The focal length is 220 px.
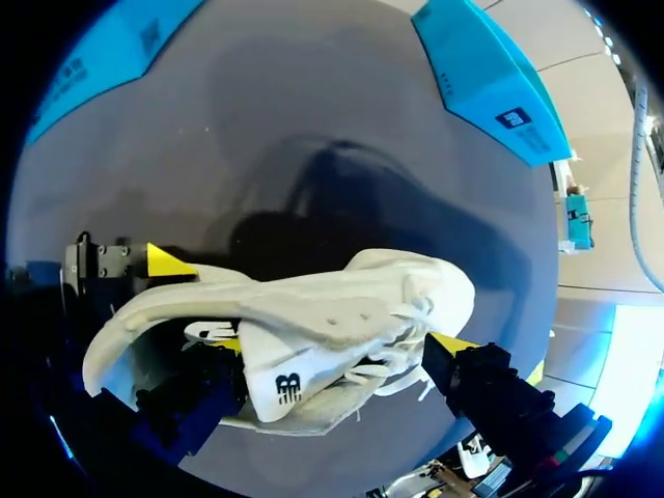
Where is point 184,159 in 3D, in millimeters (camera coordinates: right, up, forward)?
(-137, 81, 133)

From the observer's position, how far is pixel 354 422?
0.20 meters

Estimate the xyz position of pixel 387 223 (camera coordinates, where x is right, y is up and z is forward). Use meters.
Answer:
(0.039, 0.030, 0.208)

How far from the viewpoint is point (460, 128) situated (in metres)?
0.26

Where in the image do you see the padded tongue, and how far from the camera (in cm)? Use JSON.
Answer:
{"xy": [285, 379], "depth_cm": 7.5}

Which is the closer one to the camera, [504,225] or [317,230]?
[317,230]

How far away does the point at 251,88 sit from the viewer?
0.15 metres

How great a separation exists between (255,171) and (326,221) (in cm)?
7.4

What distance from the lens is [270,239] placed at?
166mm

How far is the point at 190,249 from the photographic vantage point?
14.0cm

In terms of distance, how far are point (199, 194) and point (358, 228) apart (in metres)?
0.14

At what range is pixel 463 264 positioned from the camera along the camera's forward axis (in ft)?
0.84

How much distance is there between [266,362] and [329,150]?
17.6 centimetres

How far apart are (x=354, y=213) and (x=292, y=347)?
0.14 m

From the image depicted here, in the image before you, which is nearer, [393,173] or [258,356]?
[258,356]

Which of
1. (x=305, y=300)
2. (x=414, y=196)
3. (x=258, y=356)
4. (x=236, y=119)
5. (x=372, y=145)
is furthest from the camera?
(x=414, y=196)

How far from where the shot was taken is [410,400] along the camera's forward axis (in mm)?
230

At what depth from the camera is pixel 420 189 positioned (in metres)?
0.22
